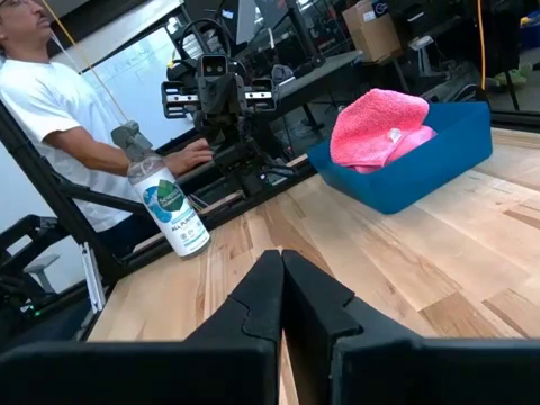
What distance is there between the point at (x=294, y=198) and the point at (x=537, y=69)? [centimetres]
344.1 centimeters.

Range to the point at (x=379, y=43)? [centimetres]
250.4 centimeters.

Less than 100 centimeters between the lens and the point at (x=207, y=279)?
Yes.

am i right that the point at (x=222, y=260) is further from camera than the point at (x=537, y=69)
No.

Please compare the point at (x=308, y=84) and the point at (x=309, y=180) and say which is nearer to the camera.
The point at (x=309, y=180).

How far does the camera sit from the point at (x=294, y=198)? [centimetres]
70.8 centimeters.

